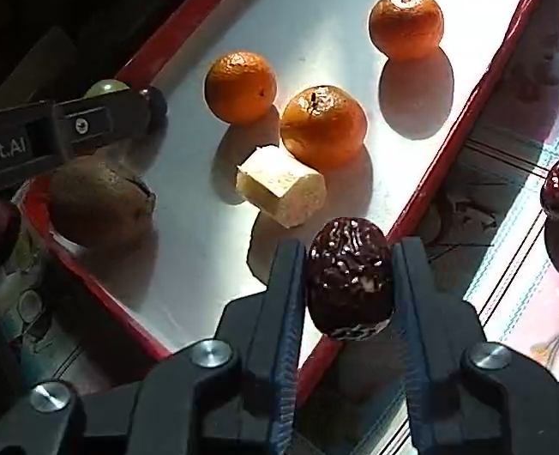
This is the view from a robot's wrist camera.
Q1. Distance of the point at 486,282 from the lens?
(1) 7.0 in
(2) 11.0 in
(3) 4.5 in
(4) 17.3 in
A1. (1)

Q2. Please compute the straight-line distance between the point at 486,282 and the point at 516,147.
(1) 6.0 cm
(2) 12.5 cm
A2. (1)

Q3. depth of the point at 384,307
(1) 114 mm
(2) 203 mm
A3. (1)

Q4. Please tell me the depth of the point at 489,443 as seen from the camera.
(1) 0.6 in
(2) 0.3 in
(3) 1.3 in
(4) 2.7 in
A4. (4)

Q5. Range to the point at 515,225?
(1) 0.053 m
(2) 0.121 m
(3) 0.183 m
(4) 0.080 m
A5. (3)

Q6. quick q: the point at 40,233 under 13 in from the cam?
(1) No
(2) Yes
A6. (2)

